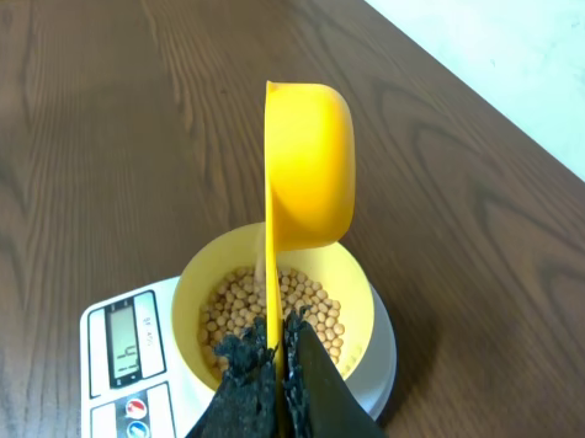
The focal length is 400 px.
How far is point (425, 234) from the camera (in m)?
0.365
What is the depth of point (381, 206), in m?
0.387
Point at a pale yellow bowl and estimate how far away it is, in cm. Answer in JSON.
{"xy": [326, 263], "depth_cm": 27.1}
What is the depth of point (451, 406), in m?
0.273
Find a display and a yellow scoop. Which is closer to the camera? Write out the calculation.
Display: pixel (121, 316), depth: about 30.7 cm
Yellow scoop: pixel (310, 150), depth: about 12.7 cm
Comparison: 12.7 < 30.7
Closer to the camera: yellow scoop
